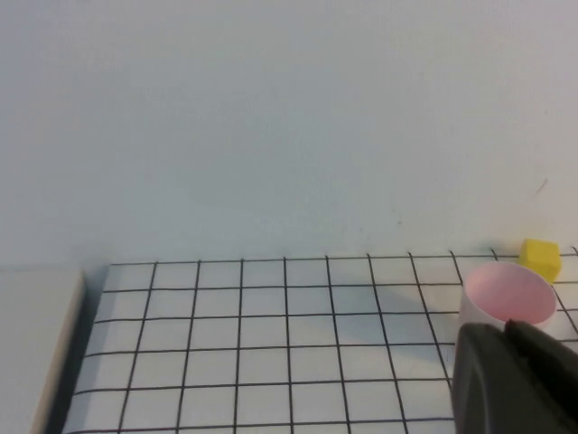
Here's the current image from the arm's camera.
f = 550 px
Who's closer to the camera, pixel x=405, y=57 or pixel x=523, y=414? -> pixel x=523, y=414
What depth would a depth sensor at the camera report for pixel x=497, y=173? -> 23.4 inches
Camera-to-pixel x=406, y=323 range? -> 23.0 inches
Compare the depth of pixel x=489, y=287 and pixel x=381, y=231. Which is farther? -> pixel x=381, y=231
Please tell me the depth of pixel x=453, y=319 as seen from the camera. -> 23.2 inches
